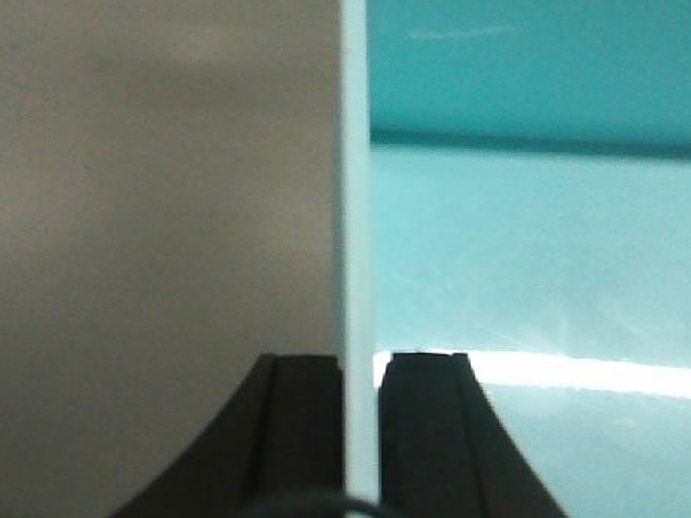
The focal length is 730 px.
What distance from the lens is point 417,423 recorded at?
0.092 m

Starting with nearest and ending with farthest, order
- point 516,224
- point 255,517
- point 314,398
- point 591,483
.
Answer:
point 255,517
point 314,398
point 591,483
point 516,224

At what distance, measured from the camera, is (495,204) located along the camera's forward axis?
298 mm

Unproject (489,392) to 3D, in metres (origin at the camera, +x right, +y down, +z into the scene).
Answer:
(0.041, 0.038, 0.218)

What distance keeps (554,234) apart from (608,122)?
75 mm

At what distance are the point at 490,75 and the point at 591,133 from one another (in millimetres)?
107

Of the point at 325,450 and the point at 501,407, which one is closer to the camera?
the point at 325,450

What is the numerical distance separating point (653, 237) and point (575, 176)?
0.160 feet

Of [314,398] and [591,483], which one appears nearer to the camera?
[314,398]

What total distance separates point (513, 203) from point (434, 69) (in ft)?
0.241

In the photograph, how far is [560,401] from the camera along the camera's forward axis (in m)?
0.221

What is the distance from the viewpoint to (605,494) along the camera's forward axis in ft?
0.679

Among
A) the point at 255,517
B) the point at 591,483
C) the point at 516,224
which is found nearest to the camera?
the point at 255,517

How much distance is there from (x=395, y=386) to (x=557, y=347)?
5.90 inches

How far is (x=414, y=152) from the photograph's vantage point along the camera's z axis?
1.128 ft

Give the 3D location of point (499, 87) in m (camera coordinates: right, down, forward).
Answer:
(0.058, -0.064, 0.271)

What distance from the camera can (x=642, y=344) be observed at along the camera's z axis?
0.810ft

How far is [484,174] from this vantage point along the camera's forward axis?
0.324 m

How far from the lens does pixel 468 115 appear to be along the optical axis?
12.14 inches

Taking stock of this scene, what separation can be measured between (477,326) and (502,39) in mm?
91

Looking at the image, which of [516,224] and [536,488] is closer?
[536,488]

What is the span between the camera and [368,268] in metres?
0.110

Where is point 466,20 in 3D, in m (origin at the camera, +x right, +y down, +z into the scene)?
(0.037, -0.072, 0.217)
